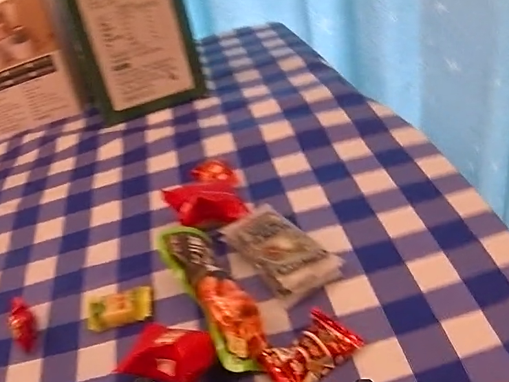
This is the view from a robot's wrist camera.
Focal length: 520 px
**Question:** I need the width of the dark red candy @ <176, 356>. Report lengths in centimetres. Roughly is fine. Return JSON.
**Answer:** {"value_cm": 3}

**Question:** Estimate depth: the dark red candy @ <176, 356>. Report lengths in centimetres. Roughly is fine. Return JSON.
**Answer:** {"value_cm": 28}

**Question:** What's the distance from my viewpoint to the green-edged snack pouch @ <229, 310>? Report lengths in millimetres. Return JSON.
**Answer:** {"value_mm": 288}

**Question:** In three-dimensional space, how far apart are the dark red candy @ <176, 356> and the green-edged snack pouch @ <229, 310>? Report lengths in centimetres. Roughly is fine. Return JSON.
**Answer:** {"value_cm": 4}

